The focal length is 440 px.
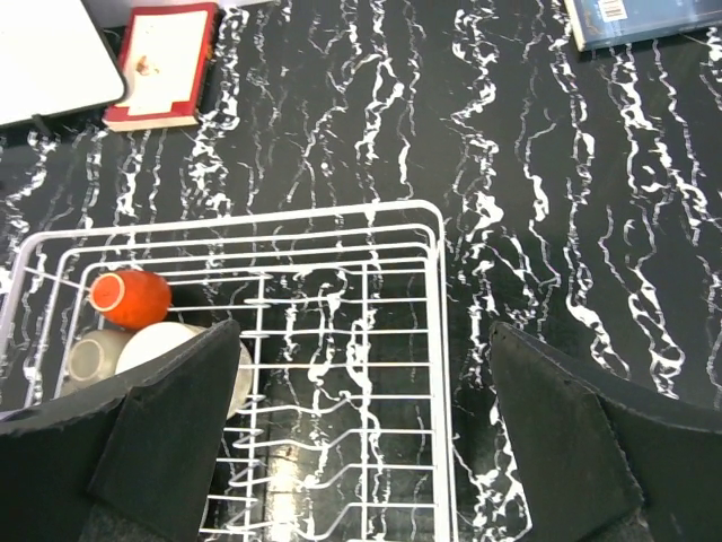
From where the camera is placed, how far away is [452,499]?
14.90 inches

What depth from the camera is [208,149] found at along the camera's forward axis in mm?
562

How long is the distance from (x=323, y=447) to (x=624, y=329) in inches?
11.92

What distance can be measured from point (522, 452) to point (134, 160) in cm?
61.2

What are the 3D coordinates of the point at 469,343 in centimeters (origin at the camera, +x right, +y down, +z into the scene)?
(10.1, 6.5, 42.6)

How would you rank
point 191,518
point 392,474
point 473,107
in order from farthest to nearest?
point 473,107 → point 392,474 → point 191,518

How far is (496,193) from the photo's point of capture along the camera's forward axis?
46.9cm

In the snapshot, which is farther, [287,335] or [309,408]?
[287,335]

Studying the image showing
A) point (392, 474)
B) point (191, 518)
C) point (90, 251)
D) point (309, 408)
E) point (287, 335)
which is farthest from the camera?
point (90, 251)

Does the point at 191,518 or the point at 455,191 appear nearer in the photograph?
the point at 191,518

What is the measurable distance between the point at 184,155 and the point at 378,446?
428 millimetres

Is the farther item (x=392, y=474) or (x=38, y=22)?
(x=38, y=22)

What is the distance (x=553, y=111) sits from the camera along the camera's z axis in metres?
0.49

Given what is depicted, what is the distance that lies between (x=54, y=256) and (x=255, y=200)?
0.902 ft

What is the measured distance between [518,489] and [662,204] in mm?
307

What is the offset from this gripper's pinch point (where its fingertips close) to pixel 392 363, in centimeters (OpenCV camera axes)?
(2.8, 6.6, 28.5)

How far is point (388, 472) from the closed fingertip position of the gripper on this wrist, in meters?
0.30

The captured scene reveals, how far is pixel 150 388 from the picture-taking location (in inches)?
3.54

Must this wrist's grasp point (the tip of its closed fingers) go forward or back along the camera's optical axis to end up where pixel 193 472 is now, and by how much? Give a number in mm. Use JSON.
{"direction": "back", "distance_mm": 38}

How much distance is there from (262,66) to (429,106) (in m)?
0.24

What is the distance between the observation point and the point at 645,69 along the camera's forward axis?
0.48 m

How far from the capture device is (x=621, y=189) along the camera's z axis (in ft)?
1.46

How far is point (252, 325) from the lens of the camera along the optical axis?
0.47m

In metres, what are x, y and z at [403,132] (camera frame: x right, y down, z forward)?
(0.044, -0.167, 0.515)

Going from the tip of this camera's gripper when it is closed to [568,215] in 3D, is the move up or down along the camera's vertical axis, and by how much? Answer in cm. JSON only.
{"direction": "up", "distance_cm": 8.1}

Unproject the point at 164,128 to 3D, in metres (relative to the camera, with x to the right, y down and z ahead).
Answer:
(-0.270, -0.198, 0.588)

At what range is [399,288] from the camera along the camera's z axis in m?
0.46
